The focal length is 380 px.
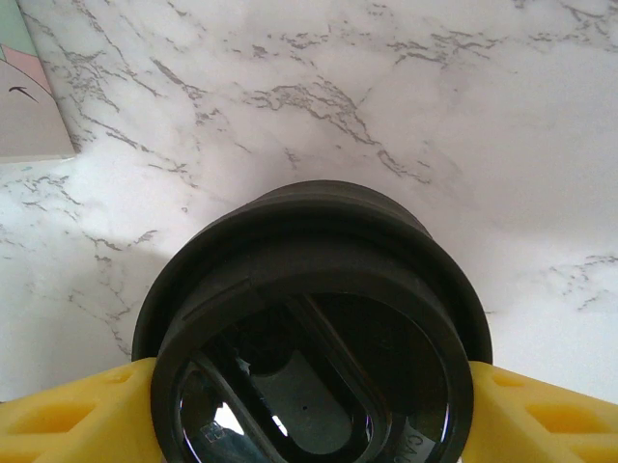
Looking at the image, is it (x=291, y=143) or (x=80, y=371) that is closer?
(x=291, y=143)

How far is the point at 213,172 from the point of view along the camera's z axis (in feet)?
0.44

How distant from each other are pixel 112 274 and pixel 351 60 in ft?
0.40

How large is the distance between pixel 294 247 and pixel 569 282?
0.10 metres

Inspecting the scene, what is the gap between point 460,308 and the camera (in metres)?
0.09

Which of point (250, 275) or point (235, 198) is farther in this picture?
point (235, 198)

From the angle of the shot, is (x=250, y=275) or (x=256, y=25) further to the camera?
(x=256, y=25)

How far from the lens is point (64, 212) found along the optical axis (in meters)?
0.15

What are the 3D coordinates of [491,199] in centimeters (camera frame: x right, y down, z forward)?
(6.0, -1.2, 12.5)

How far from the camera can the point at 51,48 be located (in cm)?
13.3

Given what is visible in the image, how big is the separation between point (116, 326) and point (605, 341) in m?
0.18

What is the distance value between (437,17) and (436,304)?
89mm

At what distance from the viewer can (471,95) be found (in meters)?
0.12

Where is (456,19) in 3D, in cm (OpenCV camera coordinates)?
(4.5, -6.5, 11.4)

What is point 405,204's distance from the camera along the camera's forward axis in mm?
129

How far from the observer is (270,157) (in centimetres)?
13.1

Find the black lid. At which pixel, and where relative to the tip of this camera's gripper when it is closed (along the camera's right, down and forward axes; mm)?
[309, 317], offset (0, -19, -17)

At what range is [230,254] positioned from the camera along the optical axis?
0.09 m
